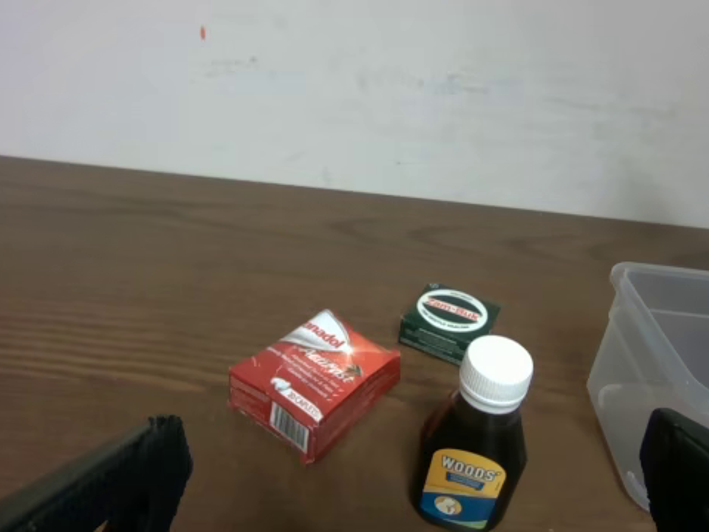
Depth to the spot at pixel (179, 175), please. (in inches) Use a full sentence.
The spot at pixel (179, 175) is at a depth of 24.9 in.
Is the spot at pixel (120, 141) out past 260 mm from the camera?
Yep
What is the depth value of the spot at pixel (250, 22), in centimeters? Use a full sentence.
The spot at pixel (250, 22) lies at roughly 53.0 cm from the camera.
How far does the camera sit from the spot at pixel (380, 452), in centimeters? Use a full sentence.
The spot at pixel (380, 452) has a depth from the camera of 29.1 cm.
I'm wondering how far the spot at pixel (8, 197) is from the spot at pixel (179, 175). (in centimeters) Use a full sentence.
The spot at pixel (179, 175) and the spot at pixel (8, 197) sit about 17.5 cm from each other.
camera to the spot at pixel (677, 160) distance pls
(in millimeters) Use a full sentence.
Measured from the camera, the spot at pixel (677, 160) is 554 mm away.
